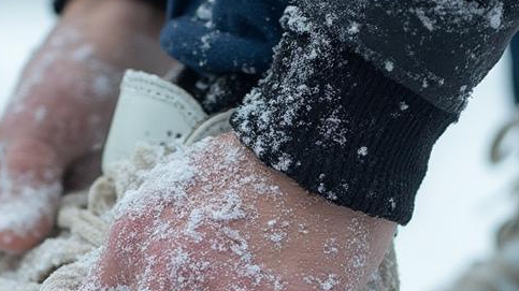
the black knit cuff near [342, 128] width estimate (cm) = 8.0
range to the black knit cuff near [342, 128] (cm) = 63.1
